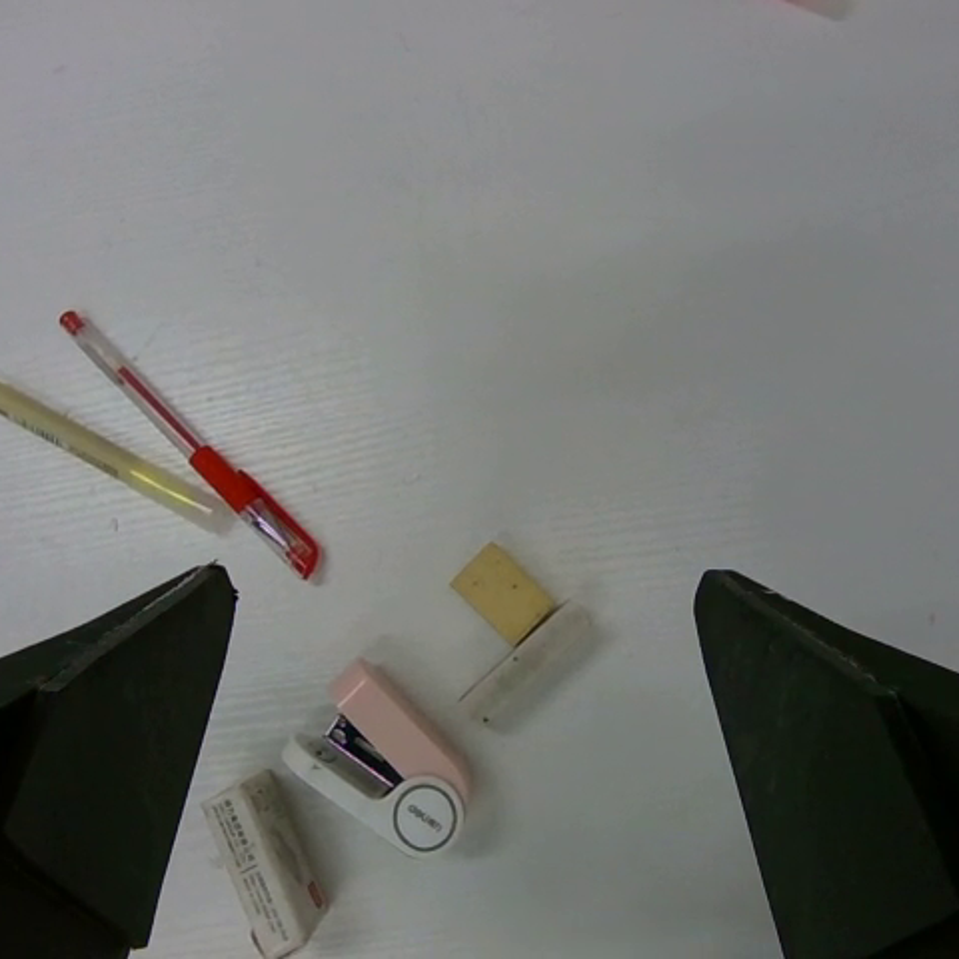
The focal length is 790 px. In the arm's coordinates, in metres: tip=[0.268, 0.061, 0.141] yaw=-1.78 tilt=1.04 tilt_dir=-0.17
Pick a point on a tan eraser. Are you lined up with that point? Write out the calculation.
Tan eraser: at (504, 588)
Going straight down, the gripper lands at: (489, 601)
Error right in the image ~ 0.005 m
Error up in the image ~ 0.005 m
Image right, in the arm's axes = (cos(yaw), sin(yaw)) = (cos(-1.78), sin(-1.78)) = (-0.208, -0.978)
Image up, in the arm's axes = (-sin(yaw), cos(yaw)) = (0.978, -0.208)
Move = error right * image right + error up * image up = 0.005 * (-0.208, -0.978) + 0.005 * (0.978, -0.208) = (0.004, -0.006) m
Goal = tip + move = (0.268, 0.061) + (0.004, -0.006) = (0.272, 0.055) m
Length of the move = sqrt(0.004**2 + (-0.006)**2) = 0.007 m
Lined up (within 0.02 m)? 0.007 < 0.02, so yes
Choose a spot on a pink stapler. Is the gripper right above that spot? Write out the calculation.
Pink stapler: at (396, 768)
Going straight down, the gripper lands at: (489, 601)
Error right in the image ~ -0.031 m
Error up in the image ~ -0.055 m
Image right, in the arm's axes = (cos(yaw), sin(yaw)) = (cos(-1.78), sin(-1.78)) = (-0.208, -0.978)
Image up, in the arm's axes = (-sin(yaw), cos(yaw)) = (0.978, -0.208)
Move = error right * image right + error up * image up = -0.031 * (-0.208, -0.978) + (-0.055) * (0.978, -0.208) = (-0.047, 0.042) m
Goal = tip + move = (0.268, 0.061) + (-0.047, 0.042) = (0.221, 0.103) m
Length of the move = sqrt((-0.047)**2 + 0.042**2) = 0.063 m
Lined up (within 0.02 m)? 0.063 >= 0.02, so no
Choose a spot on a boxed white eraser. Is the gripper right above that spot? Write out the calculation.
Boxed white eraser: at (268, 862)
Going straight down, the gripper lands at: (489, 601)
Error right in the image ~ -0.071 m
Error up in the image ~ -0.083 m
Image right, in the arm's axes = (cos(yaw), sin(yaw)) = (cos(-1.78), sin(-1.78)) = (-0.208, -0.978)
Image up, in the arm's axes = (-sin(yaw), cos(yaw)) = (0.978, -0.208)
Move = error right * image right + error up * image up = -0.071 * (-0.208, -0.978) + (-0.083) * (0.978, -0.208) = (-0.066, 0.087) m
Goal = tip + move = (0.268, 0.061) + (-0.066, 0.087) = (0.202, 0.148) m
Length of the move = sqrt((-0.066)**2 + 0.087**2) = 0.109 m
Lined up (within 0.02 m)? 0.109 >= 0.02, so no
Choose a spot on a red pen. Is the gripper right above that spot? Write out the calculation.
Red pen: at (196, 450)
Going straight down, the gripper lands at: (489, 601)
Error right in the image ~ -0.111 m
Error up in the image ~ 0.057 m
Image right, in the arm's axes = (cos(yaw), sin(yaw)) = (cos(-1.78), sin(-1.78)) = (-0.208, -0.978)
Image up, in the arm's axes = (-sin(yaw), cos(yaw)) = (0.978, -0.208)
Move = error right * image right + error up * image up = -0.111 * (-0.208, -0.978) + 0.057 * (0.978, -0.208) = (0.079, 0.097) m
Goal = tip + move = (0.268, 0.061) + (0.079, 0.097) = (0.347, 0.158) m
Length of the move = sqrt(0.079**2 + 0.097**2) = 0.125 m
Lined up (within 0.02 m)? 0.125 >= 0.02, so no
